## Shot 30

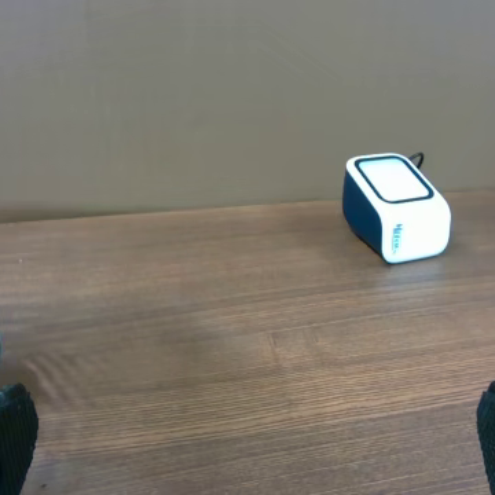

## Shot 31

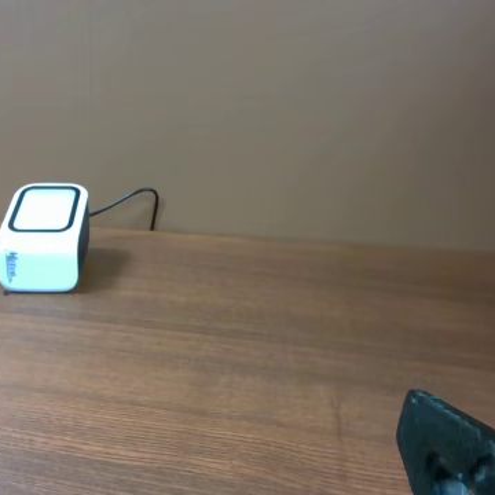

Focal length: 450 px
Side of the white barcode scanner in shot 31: left.
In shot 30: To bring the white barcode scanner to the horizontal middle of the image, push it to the left.
